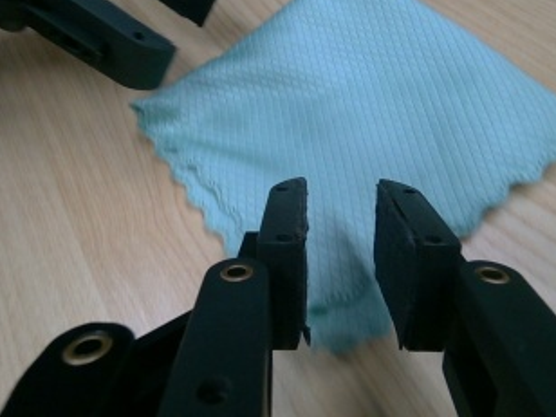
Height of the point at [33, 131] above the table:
0.0 cm
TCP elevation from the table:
1.8 cm
